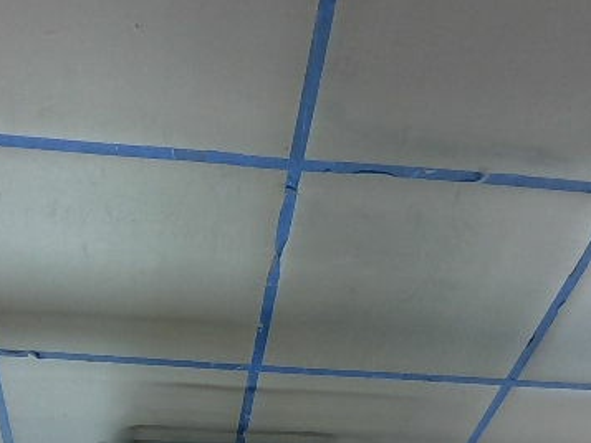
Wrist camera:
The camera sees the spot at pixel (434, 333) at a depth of 0.665 m.
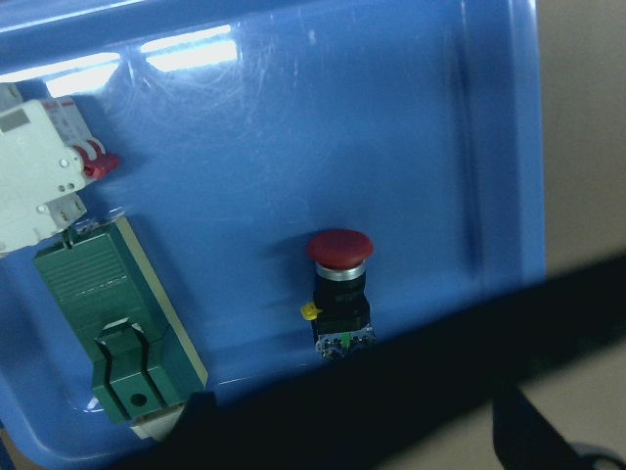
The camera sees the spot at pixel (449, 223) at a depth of 0.272 m.
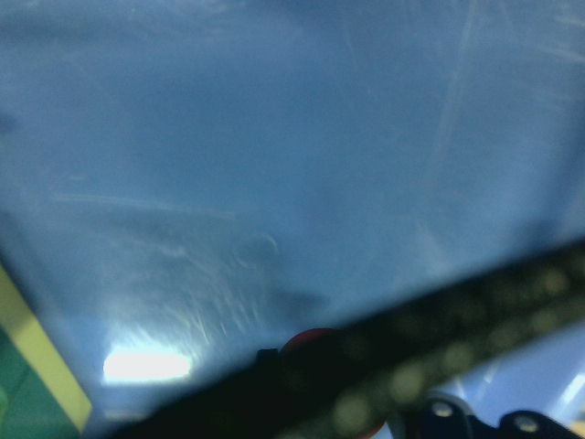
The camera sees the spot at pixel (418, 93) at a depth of 0.132 m.
